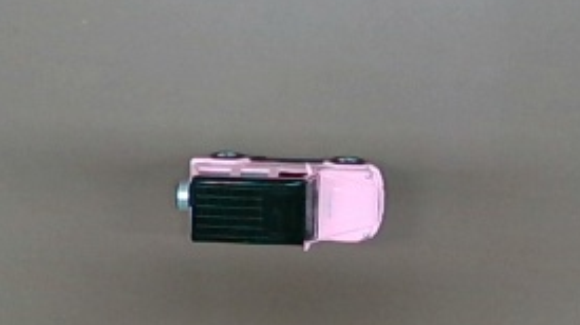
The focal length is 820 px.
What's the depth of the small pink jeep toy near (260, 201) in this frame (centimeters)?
50.0 cm.
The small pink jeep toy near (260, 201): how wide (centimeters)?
5.2 cm.
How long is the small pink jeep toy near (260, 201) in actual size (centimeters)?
12.9 cm.
